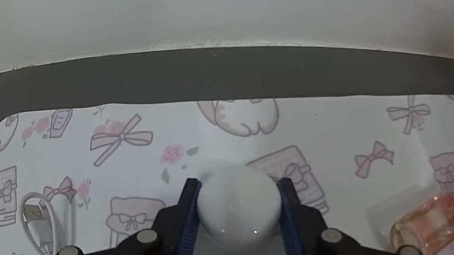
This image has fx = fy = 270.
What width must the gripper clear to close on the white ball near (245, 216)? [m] roughly 0.036 m
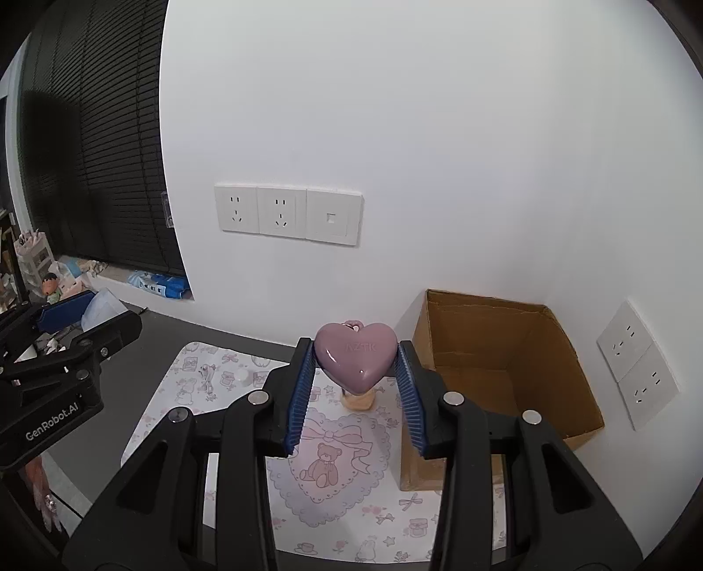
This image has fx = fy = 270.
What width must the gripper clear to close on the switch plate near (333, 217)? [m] roughly 0.084 m
